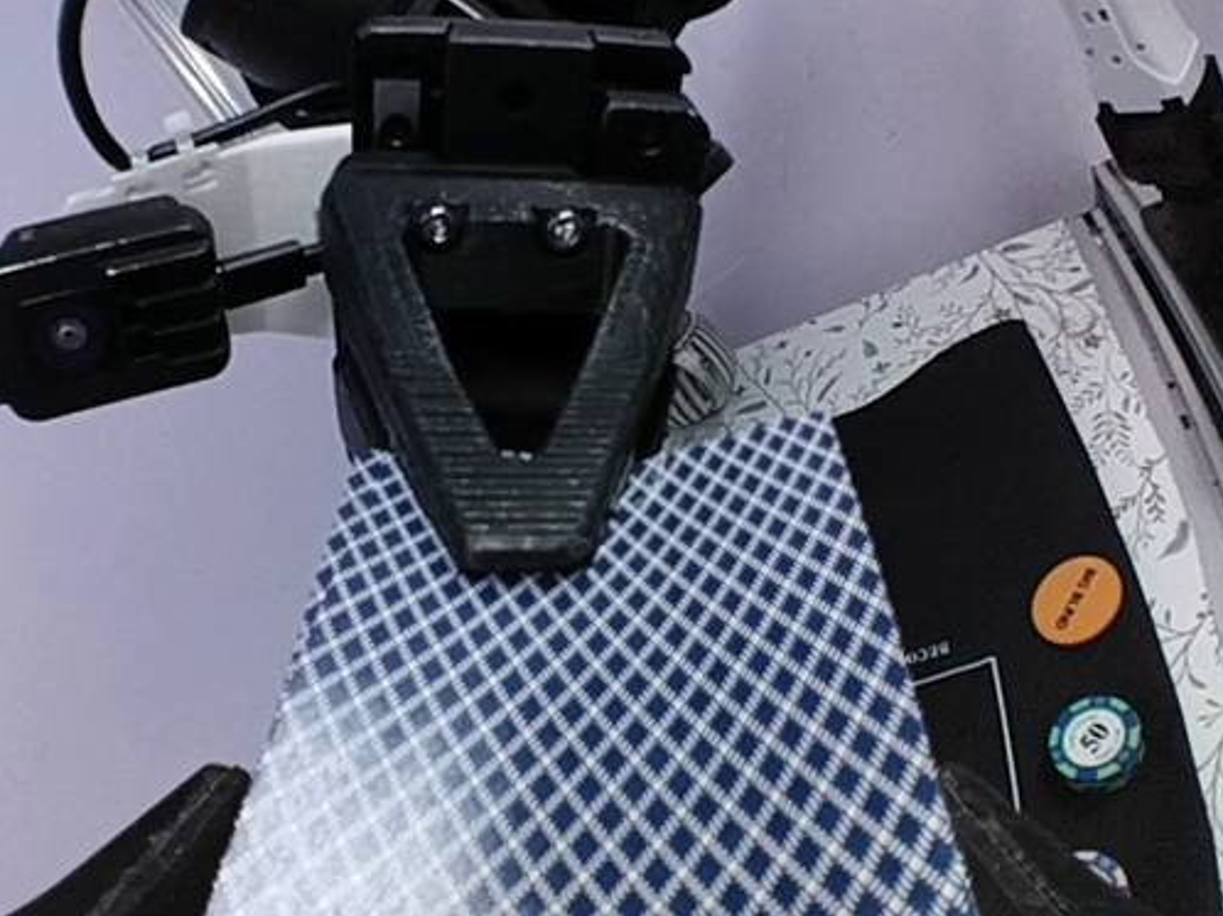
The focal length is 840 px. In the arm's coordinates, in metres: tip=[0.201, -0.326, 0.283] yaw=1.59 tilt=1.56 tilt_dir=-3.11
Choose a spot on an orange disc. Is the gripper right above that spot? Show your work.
Orange disc: pixel (1074, 597)
Going straight down, the gripper lands at: (582, 819)
Error right in the picture ≈ 0.118 m
Error up in the picture ≈ 0.212 m
Picture right, in the arm's axes = (cos(yaw), sin(yaw)) = (cos(1.59), sin(1.59)) = (-0.019, 1.000)
Picture up, in the arm's axes = (-sin(yaw), cos(yaw)) = (-1.000, -0.019)
Move = error right × picture right + error up × picture up = 0.118 × (-0.019, 1.000) + 0.212 × (-1.000, -0.019) = (-0.214, 0.114) m
Target = tip + move = (0.201, -0.326) + (-0.214, 0.114) = (-0.013, -0.212) m
Distance to move = √((-0.214)² + 0.114²) = 0.242 m
Lined up (within 0.02 m)? 0.242 ≥ 0.02, so no
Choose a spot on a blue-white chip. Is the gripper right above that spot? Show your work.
Blue-white chip: pixel (1096, 737)
Going straight down, the gripper lands at: (582, 819)
Error right in the picture ≈ 0.090 m
Error up in the picture ≈ 0.128 m
Picture right, in the arm's axes = (cos(yaw), sin(yaw)) = (cos(1.59), sin(1.59)) = (-0.019, 1.000)
Picture up, in the arm's axes = (-sin(yaw), cos(yaw)) = (-1.000, -0.019)
Move = error right × picture right + error up × picture up = 0.090 × (-0.019, 1.000) + 0.128 × (-1.000, -0.019) = (-0.130, 0.088) m
Target = tip + move = (0.201, -0.326) + (-0.130, 0.088) = (0.071, -0.238) m
Distance to move = √((-0.130)² + 0.088²) = 0.157 m
Lined up (within 0.02 m)? 0.157 ≥ 0.02, so no
